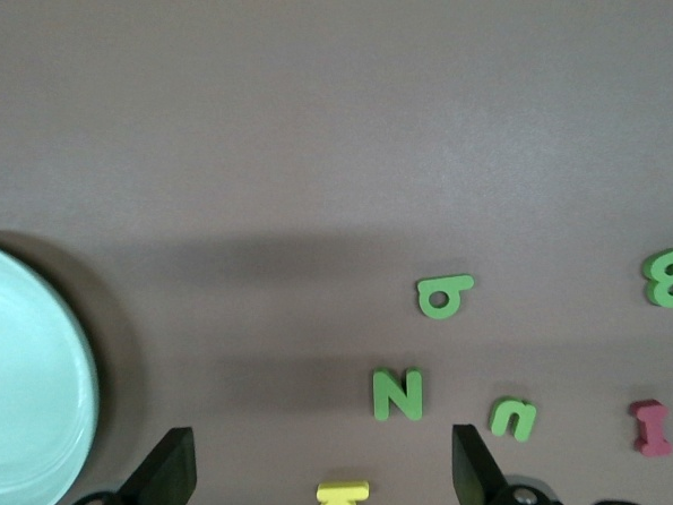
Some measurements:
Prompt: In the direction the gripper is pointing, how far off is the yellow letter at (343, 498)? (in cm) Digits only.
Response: 10.1

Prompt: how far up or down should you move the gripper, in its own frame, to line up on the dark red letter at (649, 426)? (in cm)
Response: down: 4.1

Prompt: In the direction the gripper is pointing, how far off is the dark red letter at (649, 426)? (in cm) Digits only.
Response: 8.7

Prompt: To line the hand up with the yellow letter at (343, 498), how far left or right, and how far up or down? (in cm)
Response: right: 0.6, down: 9.5

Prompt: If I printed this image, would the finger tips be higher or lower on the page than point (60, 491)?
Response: higher

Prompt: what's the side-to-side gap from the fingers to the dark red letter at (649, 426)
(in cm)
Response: right: 18.7

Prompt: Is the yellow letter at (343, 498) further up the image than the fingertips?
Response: no

